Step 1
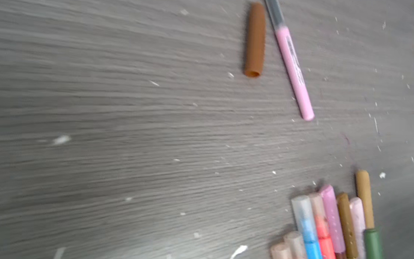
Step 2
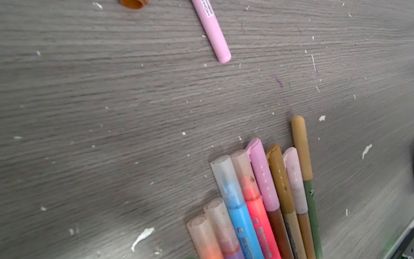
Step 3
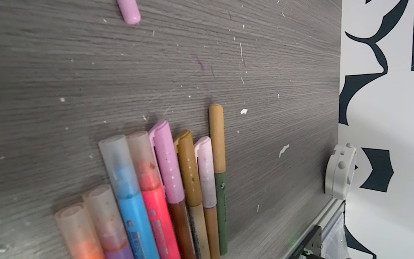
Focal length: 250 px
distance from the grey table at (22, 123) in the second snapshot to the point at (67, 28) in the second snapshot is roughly 0.051 m
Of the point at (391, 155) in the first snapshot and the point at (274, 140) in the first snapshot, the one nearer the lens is the point at (274, 140) in the first snapshot.
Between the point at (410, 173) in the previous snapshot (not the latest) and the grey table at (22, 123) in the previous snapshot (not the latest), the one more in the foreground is the grey table at (22, 123) in the previous snapshot (not the latest).
